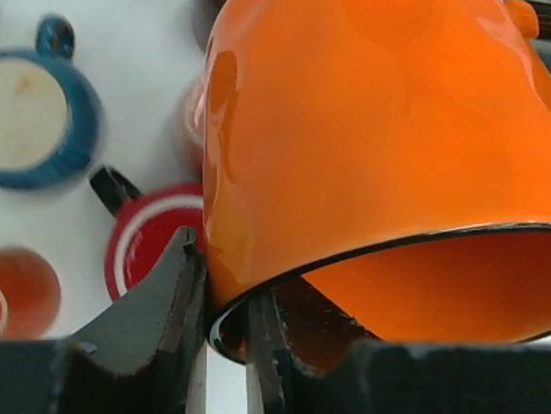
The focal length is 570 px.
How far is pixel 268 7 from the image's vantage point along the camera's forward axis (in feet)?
0.412

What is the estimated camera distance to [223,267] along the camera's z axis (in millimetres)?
110

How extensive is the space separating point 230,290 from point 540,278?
0.086m

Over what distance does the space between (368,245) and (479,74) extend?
1.62 inches

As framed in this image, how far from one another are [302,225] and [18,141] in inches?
9.67

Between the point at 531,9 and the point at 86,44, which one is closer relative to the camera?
the point at 531,9

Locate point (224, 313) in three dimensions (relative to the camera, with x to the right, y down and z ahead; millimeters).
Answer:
(-10, 20, 110)

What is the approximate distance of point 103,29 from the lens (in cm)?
36.1

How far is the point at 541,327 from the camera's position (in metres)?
0.148

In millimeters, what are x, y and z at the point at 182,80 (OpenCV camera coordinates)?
(-61, -83, 364)

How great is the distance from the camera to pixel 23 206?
0.355 meters

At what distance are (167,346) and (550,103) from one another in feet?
0.282

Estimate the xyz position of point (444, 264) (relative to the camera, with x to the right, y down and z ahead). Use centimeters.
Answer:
(4.8, 1.6, 16.7)

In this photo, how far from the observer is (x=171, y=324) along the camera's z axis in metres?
0.084

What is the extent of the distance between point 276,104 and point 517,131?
1.72 inches

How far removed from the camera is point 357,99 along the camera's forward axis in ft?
0.342

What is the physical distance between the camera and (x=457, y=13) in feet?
0.378

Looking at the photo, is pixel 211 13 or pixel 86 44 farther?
pixel 86 44

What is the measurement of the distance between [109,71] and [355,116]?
29.5cm

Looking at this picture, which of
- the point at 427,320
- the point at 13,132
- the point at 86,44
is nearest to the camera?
the point at 427,320

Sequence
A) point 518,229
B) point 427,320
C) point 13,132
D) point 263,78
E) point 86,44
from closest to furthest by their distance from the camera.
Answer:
point 518,229 → point 263,78 → point 427,320 → point 13,132 → point 86,44

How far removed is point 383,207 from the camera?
0.094 metres

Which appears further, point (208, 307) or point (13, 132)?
point (13, 132)
